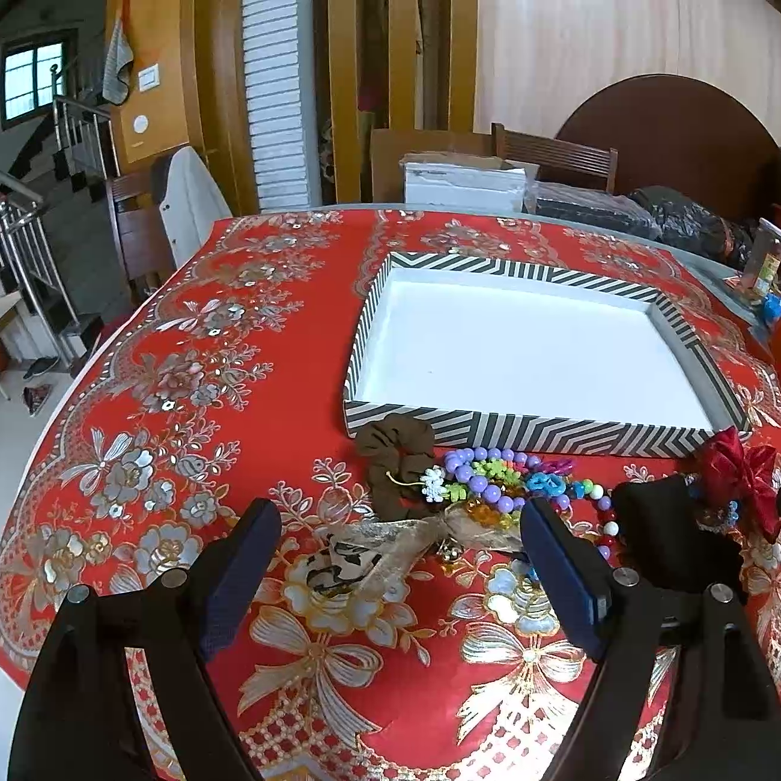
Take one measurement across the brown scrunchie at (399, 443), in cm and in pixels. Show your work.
Physical size ≈ 3.4 cm
Edges: (367, 467), (430, 466)
Size in the image = √((430 - 367)² + (467 - 466)²) = 63 px
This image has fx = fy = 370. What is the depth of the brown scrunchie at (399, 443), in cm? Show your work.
Distance from the camera = focal length × physical size / size in the image = 370 × 3.4 / 63 = 20.0 cm
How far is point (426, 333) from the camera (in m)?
0.33
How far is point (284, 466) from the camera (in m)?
0.23
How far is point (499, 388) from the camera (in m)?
0.28
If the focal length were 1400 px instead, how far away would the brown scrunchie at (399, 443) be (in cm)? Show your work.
Distance from the camera = focal length × physical size / size in the image = 1400 × 3.4 / 63 = 75.6 cm
